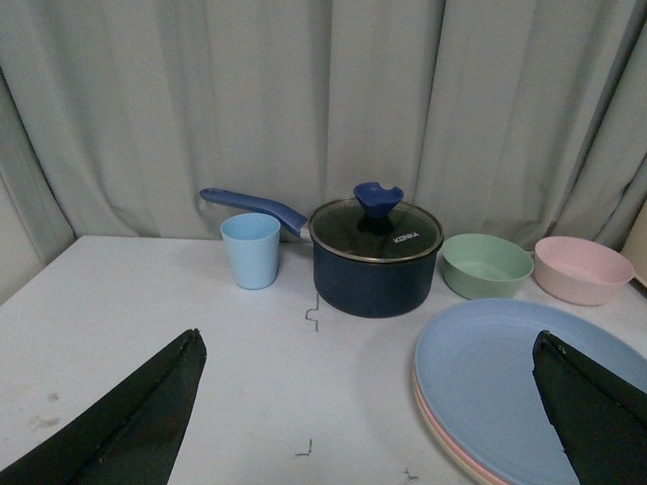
Operator: How much lateral travel brings the tool tip in line with the blue plate located at (472,361)? Tell me briefly.
Robot: My estimate is 14.9 centimetres to the right.
Operator: How far is the blue plate located at (472,361) from where the picture was taken? Tell me briefly.
Robot: About 42.4 centimetres.
Operator: Which direction, up or down in its own view, must the hand go to point right at the blue plate located at (472,361)? Tell me briefly.
Robot: The gripper should go down.
